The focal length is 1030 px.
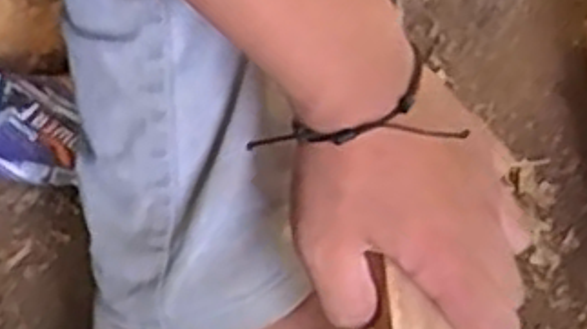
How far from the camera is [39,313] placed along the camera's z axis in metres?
0.57

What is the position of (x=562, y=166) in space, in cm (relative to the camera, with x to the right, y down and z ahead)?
(16.5, 0.1, 62.5)

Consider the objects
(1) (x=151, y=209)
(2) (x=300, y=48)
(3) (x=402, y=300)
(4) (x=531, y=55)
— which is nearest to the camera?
(2) (x=300, y=48)

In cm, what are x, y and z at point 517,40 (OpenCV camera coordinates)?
(14.1, -7.8, 64.9)

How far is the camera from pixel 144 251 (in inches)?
17.91

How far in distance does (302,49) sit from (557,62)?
0.33 m

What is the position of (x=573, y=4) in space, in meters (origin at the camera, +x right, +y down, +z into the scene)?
(0.184, -0.105, 0.673)

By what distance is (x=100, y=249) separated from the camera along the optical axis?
464mm

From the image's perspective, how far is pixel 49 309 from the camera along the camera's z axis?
572mm

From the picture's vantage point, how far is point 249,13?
0.36 m

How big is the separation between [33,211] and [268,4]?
0.946ft

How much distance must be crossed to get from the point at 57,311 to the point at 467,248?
265 mm

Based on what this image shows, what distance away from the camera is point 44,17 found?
1.952ft

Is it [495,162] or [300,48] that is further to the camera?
[495,162]

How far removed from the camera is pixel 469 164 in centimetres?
41.0

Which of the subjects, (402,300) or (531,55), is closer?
(402,300)

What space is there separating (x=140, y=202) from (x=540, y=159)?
27.5cm

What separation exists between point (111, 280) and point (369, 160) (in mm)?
147

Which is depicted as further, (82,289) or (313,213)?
(82,289)

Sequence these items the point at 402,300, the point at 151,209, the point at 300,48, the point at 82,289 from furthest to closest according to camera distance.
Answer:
the point at 82,289 > the point at 151,209 > the point at 402,300 > the point at 300,48

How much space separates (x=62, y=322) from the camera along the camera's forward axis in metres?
0.57

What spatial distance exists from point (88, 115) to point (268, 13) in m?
0.13

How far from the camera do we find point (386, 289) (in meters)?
0.41
